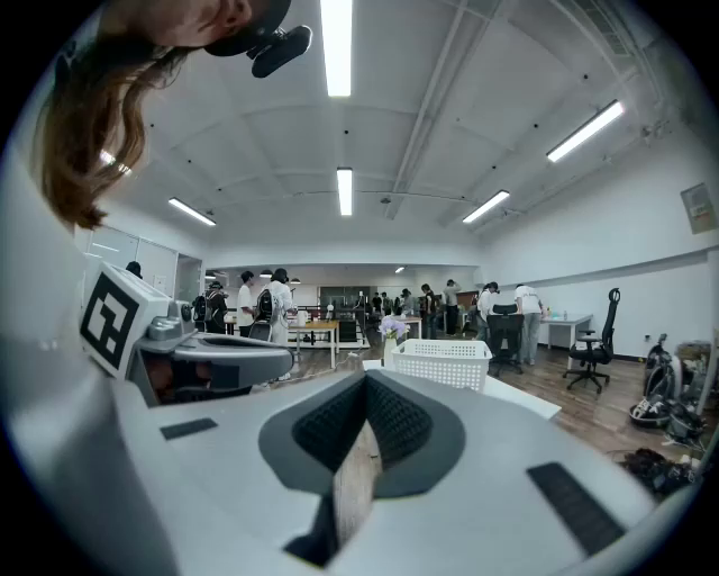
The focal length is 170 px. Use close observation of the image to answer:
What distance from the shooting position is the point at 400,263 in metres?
4.473

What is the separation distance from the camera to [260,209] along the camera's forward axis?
4.040m

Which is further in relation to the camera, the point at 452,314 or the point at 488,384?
the point at 452,314

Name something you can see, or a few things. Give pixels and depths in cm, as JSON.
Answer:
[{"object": "basket", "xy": [438, 363], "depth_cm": 51.6}]

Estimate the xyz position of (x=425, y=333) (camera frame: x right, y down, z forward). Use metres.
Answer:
(1.581, 1.216, 4.172)

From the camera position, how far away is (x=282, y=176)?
9.996 feet

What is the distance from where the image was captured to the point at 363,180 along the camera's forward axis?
127.07 inches

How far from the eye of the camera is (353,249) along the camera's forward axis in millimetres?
4387

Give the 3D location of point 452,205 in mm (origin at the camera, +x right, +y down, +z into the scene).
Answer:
(2234, -2074, 3785)

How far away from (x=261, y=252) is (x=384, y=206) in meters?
3.529

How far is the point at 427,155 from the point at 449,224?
8.746ft

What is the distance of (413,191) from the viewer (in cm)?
340.9

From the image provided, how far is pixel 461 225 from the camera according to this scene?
4.649 m

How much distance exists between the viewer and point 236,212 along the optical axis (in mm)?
3953

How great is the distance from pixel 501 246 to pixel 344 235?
4.323 metres

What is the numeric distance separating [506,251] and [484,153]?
268.1cm

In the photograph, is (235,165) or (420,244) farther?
(420,244)

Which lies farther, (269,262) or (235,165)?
(269,262)
